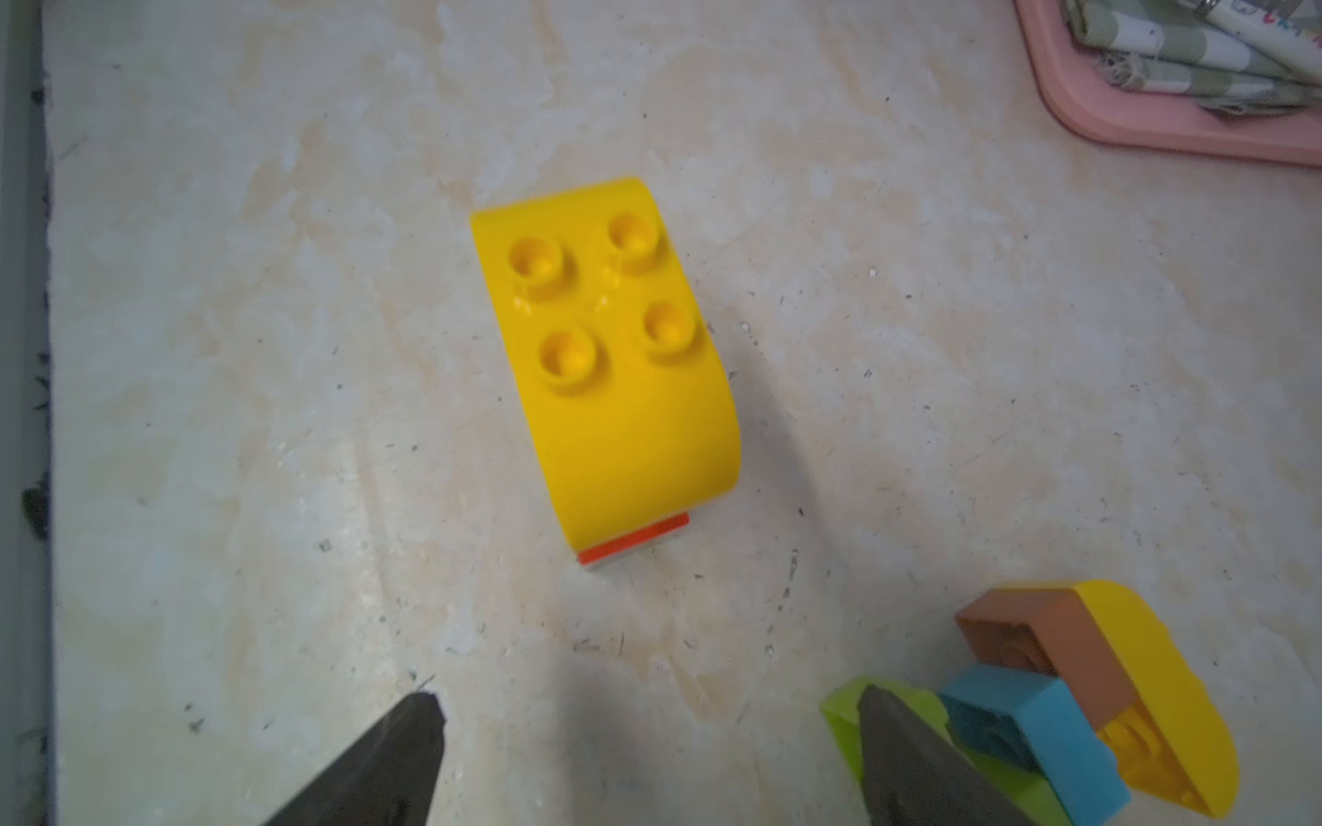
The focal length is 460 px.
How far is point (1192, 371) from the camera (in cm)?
19.4
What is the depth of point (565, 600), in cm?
15.0
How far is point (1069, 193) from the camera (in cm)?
21.4
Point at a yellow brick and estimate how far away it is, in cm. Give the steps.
Location: (607, 357)
Edges: (517, 386), (707, 328)
Size in pixels = √((707 - 517)² + (386 - 328)²) = 199 px
Physical size ≈ 3.1 cm
Distance from the camera = focal length · physical size / size in pixels = 460 · 3.1 / 199 = 7.2 cm
